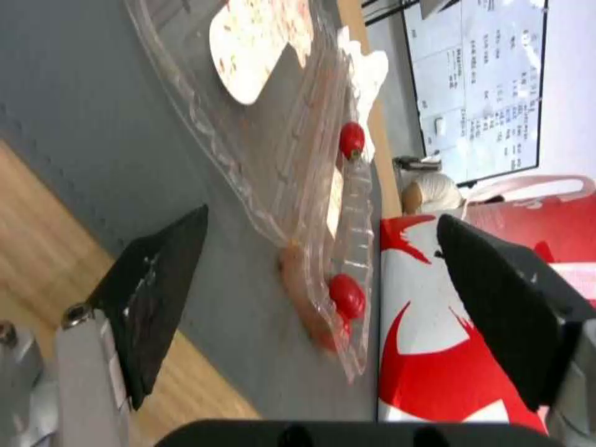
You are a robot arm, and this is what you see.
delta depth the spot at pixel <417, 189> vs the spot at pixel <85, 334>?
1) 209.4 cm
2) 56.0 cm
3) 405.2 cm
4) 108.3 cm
1

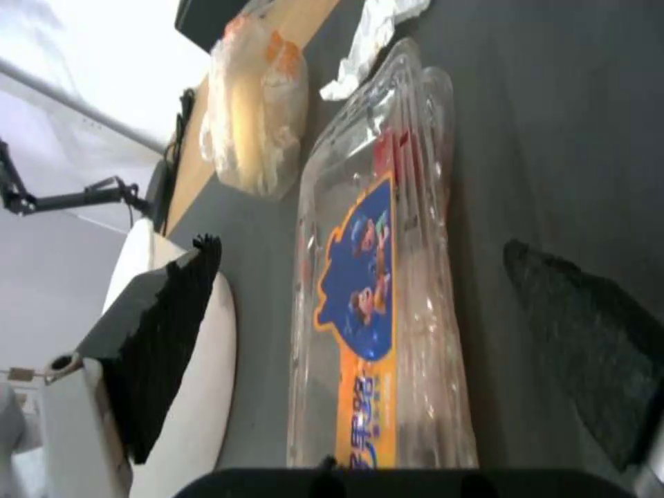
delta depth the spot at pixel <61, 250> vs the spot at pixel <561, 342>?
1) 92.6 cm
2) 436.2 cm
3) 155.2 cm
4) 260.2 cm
1

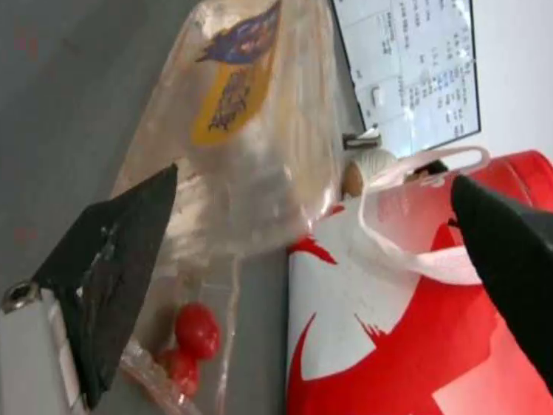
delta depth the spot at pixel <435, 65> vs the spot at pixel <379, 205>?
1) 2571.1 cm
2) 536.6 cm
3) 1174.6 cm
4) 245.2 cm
4

